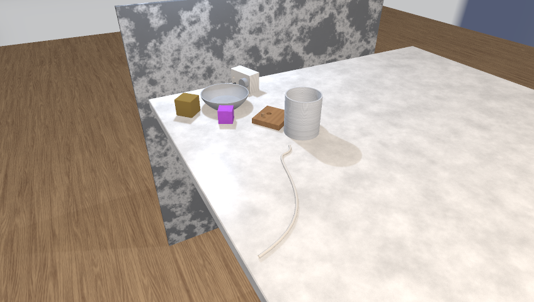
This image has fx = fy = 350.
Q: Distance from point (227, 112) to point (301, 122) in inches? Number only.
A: 8.1
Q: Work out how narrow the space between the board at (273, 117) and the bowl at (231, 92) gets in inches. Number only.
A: 2.3
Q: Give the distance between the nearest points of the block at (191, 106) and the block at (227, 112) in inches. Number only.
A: 2.8
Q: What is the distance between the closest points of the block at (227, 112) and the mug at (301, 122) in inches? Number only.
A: 5.5
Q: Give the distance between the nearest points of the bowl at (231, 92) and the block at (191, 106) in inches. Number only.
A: 0.3
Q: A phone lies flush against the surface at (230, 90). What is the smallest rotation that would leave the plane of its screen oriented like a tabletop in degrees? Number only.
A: 53
